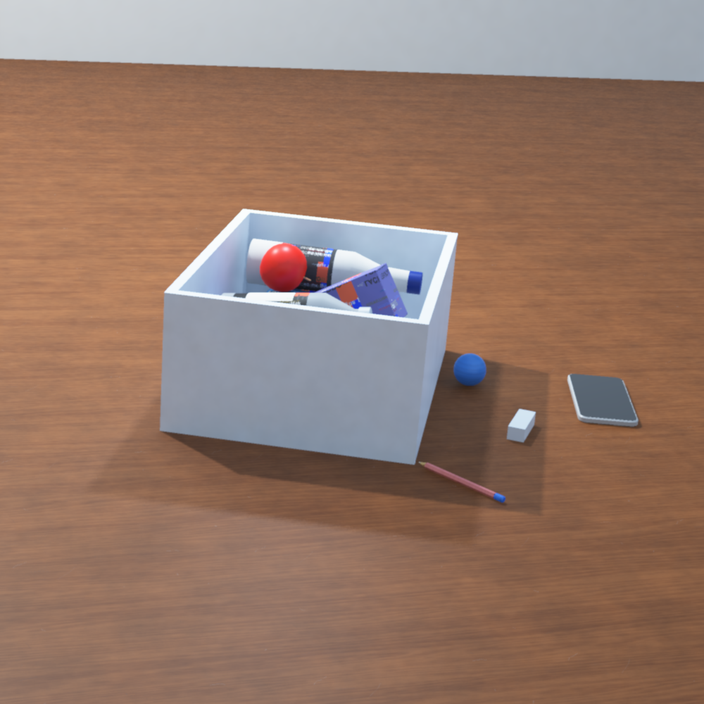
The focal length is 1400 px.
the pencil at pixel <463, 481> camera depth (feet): 5.1
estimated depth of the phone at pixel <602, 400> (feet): 6.0
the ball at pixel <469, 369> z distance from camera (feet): 6.0
